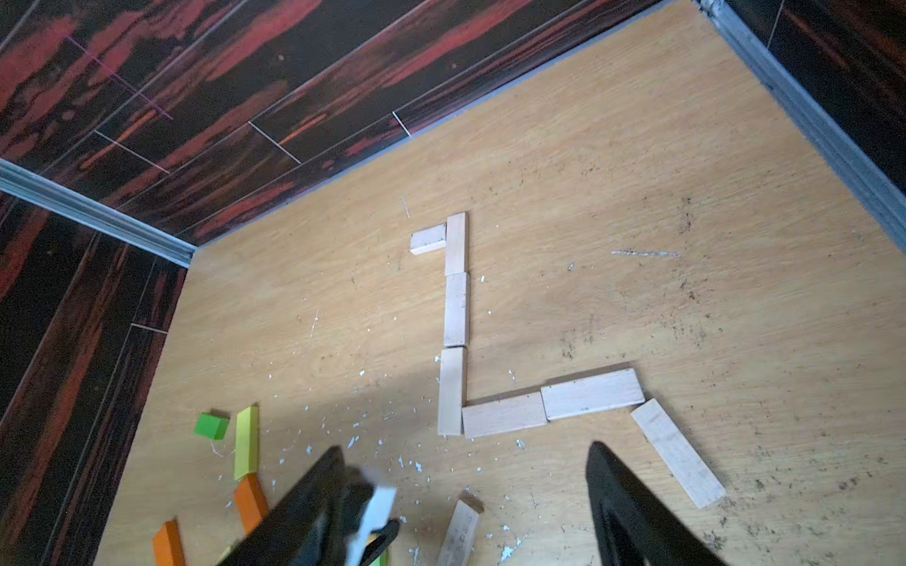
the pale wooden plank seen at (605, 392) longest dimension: 3.4 inches
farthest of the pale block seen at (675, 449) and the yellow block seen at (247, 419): the yellow block
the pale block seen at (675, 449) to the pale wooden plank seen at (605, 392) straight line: 2.5 inches
